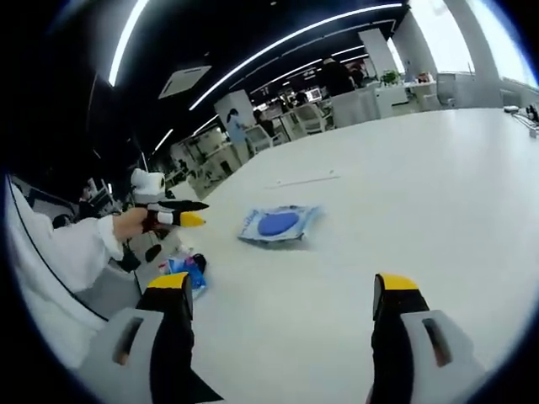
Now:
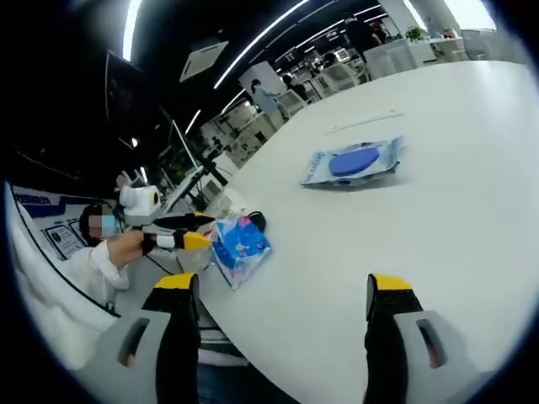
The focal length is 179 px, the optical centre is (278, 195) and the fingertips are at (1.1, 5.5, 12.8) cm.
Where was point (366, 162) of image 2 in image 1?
[285, 227]
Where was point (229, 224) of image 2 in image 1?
[178, 261]
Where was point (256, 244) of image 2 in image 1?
[196, 281]
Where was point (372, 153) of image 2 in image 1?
[292, 218]
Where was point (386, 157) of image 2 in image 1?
[300, 224]
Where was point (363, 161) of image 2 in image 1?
[283, 225]
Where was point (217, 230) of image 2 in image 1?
[169, 265]
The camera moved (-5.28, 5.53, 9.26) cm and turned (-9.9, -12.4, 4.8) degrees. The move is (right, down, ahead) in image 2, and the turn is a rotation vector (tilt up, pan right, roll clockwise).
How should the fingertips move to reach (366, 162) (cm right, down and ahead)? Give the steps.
Match in image 1: (285, 227)
Lens distortion: too large to triangulate
Depth ≈ 27.3 cm
Right of the camera ≈ 14.9 cm
Down from the camera ≈ -5.6 cm
Offset = (right, down, depth) - fingertips = (14.9, -5.6, 27.3) - (1.1, 5.5, 12.8) = (13.8, -11.1, 14.5) cm
Between the fingers? no
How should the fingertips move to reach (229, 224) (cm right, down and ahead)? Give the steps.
Match in image 1: (178, 261)
Lens distortion: too large to triangulate
Depth ≈ 36.4 cm
Right of the camera ≈ -10.5 cm
Down from the camera ≈ 6.0 cm
Offset = (right, down, depth) - fingertips = (-10.5, 6.0, 36.4) - (1.1, 5.5, 12.8) = (-11.6, 0.5, 23.6) cm
Between the fingers? no
